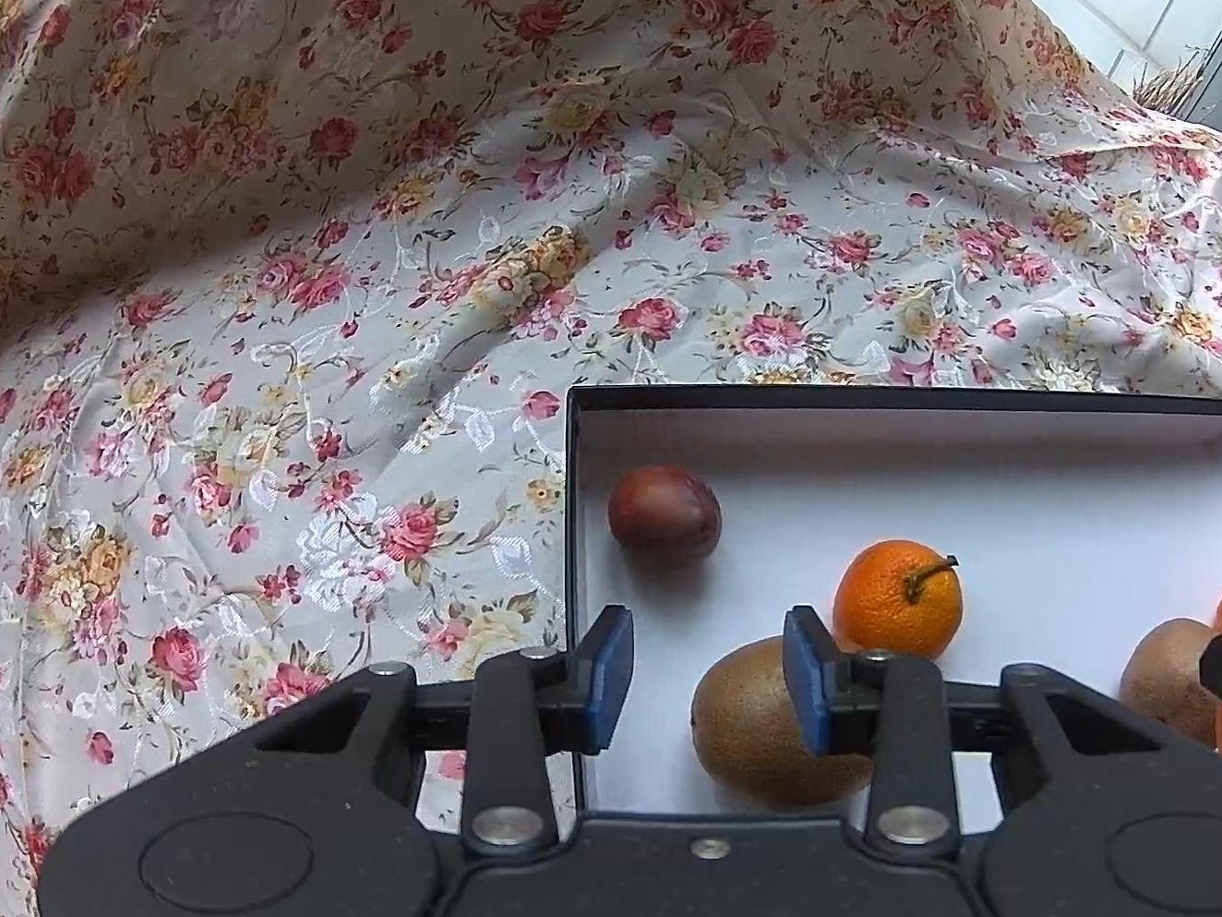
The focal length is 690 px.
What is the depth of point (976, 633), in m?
0.234
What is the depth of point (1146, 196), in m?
0.375
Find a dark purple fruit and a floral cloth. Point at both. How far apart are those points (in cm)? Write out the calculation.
Dark purple fruit: pixel (663, 512), depth ≈ 21.6 cm
Floral cloth: pixel (340, 162), depth ≈ 28.4 cm
Gap across the image ≈ 23.7 cm
Depth gap = 28.4 - 21.6 = 6.8 cm
Straight-line distance = √(gap across the image² + depth gap²) = √(23.7² + 6.8²) = 24.7 cm
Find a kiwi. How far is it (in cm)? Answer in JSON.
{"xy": [745, 729], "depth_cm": 17.3}
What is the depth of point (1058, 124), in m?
0.408
